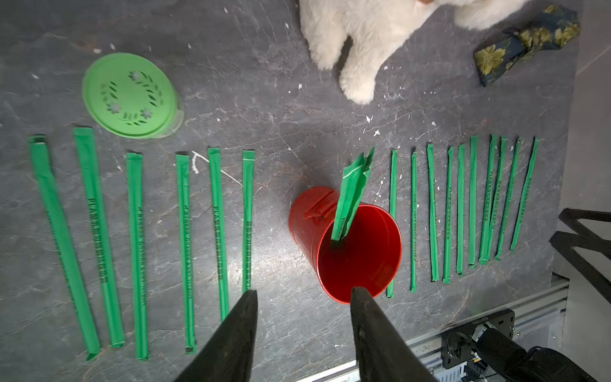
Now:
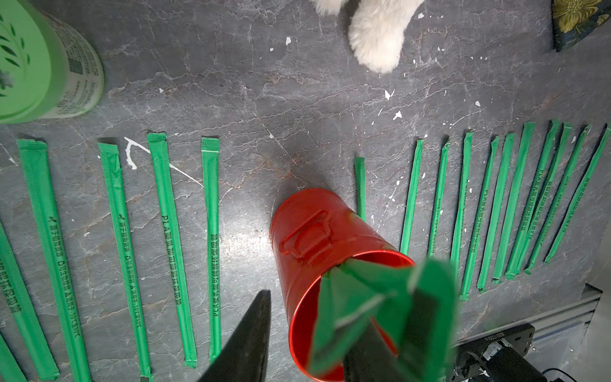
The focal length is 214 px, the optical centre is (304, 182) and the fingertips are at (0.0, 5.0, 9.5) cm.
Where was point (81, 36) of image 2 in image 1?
[174, 87]
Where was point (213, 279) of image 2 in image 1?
[247, 259]
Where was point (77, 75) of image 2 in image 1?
[178, 111]
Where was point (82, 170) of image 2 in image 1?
[163, 174]
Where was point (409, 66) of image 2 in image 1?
[381, 99]
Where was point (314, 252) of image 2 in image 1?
[328, 210]
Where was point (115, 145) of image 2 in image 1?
[187, 155]
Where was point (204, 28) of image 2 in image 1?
[247, 80]
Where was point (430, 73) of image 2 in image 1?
[396, 103]
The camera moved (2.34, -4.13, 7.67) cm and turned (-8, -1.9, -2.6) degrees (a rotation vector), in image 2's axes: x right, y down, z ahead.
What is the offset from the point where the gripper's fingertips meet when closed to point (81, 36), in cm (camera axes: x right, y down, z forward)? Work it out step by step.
Match in image 1: (174, 87)
Lens distortion: small
Without the rotation = (174, 87) rotated by (8, 1.9, 2.6) degrees = (179, 45)
Disparity in x = 179 - 81 = 98 px
Pixels from centre = 179 - 304 = -125 px
Depth = (focal length * move right - pixels from centre * move ahead) / disparity = (214 * 2.34 - (-125) * 7.67) / 98 = (500.76 - (-958.75)) / 98 = 1459.51 / 98 = 14.9 cm
Right of the camera ≈ -15.6 cm
Down from the camera ≈ -9.6 cm
From the fingertips = (right, down, depth) - fingertips = (-15.6, -9.6, 14.9) - (0.0, 5.0, 9.5) = (-15.6, -14.6, 5.4) cm
Would closing now pinch that exact spot? no
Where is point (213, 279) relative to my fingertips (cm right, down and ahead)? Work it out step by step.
Match in image 1: (247, 259)
Lens distortion: small
Without the rotation = (247, 259) rotated by (8, 1.9, 2.6) degrees = (254, 224)
Disparity in y = 224 - 279 = -55 px
Pixels from centre = 224 - 182 = 42 px
Depth = (focal length * move down - pixels from centre * move ahead) / disparity = (214 * (-4.13) - 42 * 7.67) / (-55) = (-883.82 - 322.14) / (-55) = -1205.96 / (-55) = 21.9 cm
Right of the camera ≈ -9.4 cm
Down from the camera ≈ 9.4 cm
From the fingertips = (right, down, depth) - fingertips = (-9.4, 9.4, 21.9) - (0.0, 5.0, 9.5) = (-9.4, 4.4, 12.4) cm
Would closing now pinch that exact spot? no
